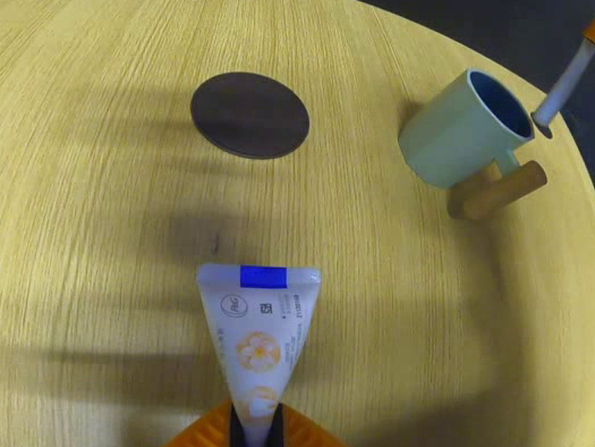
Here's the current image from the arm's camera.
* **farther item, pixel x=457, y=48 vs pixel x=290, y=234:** pixel x=457, y=48
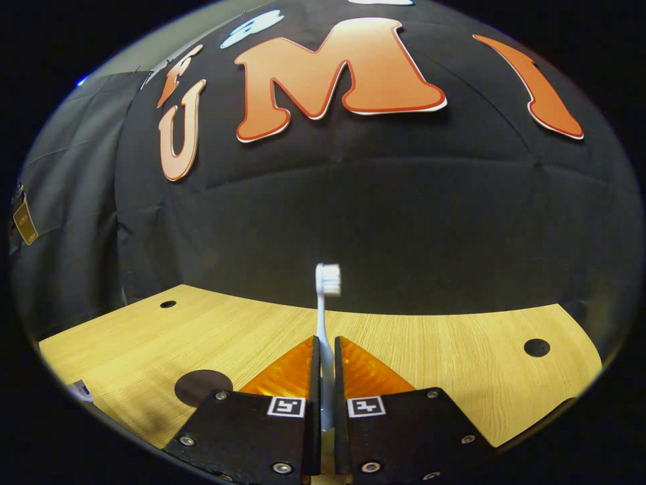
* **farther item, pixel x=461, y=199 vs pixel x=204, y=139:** pixel x=204, y=139
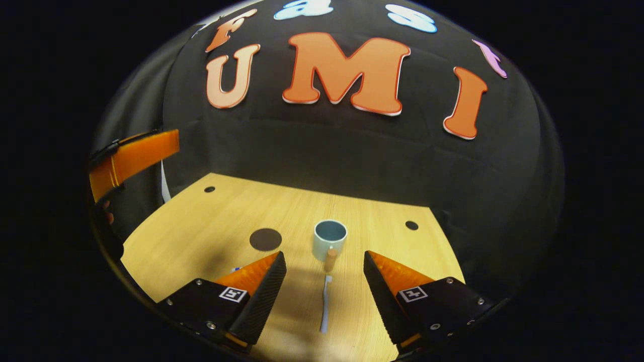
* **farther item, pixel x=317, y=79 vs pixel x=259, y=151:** pixel x=259, y=151
